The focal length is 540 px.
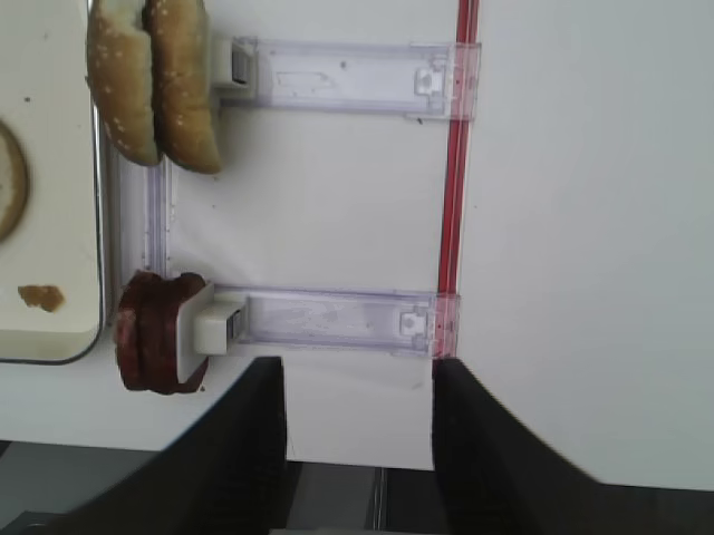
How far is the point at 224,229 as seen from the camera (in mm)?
305

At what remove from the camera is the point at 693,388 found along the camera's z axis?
0.308m

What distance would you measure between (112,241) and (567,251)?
0.821 ft

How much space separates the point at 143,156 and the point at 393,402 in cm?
19.1

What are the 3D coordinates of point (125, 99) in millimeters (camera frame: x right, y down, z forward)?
(-88, -56, 205)

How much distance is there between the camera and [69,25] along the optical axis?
0.289 meters

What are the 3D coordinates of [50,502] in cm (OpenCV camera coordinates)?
(-31.6, 25.8, 56.1)

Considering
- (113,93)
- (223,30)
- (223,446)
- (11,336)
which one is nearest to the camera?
(223,446)

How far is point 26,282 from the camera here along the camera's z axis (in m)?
0.312

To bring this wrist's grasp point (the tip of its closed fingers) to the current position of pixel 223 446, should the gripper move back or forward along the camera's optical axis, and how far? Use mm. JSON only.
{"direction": "back", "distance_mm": 37}

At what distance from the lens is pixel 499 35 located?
282mm

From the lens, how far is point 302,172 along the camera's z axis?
0.978 ft

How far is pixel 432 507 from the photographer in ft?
1.089

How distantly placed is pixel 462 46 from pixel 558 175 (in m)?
0.085

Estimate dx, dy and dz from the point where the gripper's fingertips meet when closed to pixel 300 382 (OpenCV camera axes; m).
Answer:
(-0.035, 0.044, 0.199)

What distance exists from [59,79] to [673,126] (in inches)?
12.77

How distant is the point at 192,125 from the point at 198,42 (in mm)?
32

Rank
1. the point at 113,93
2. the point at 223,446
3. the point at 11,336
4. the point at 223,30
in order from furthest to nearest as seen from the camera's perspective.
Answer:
the point at 11,336, the point at 223,30, the point at 113,93, the point at 223,446

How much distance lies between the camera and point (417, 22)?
282 mm

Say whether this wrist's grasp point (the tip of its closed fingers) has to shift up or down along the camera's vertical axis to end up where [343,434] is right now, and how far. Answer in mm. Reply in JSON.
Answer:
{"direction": "down", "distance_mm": 75}

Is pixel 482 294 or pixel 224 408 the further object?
pixel 482 294

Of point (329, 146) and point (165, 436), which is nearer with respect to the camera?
point (329, 146)

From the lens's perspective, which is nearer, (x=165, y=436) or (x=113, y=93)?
(x=113, y=93)

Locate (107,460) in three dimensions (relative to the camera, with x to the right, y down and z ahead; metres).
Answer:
(-0.253, 0.211, 0.550)

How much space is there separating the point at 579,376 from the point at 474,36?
0.195 meters

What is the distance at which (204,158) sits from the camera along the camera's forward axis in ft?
0.787

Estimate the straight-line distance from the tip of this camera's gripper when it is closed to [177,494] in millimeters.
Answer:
55
